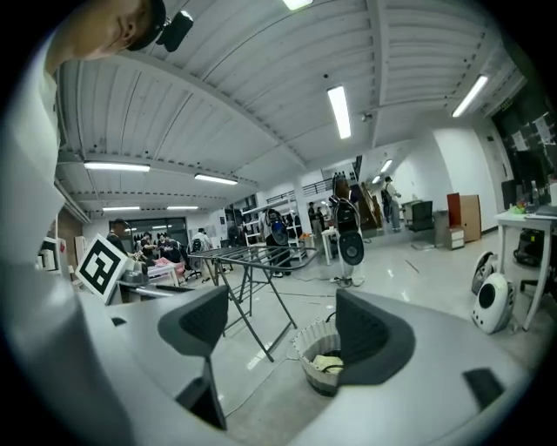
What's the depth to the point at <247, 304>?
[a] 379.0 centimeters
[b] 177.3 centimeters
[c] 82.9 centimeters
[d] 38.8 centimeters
[b]
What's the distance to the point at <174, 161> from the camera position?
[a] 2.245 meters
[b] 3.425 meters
[a]
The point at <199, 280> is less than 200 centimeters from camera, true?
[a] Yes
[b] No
[b]
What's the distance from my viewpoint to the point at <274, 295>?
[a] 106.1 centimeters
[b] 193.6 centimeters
[b]
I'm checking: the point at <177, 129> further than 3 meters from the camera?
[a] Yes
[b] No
[b]
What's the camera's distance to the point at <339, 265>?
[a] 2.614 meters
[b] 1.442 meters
[a]
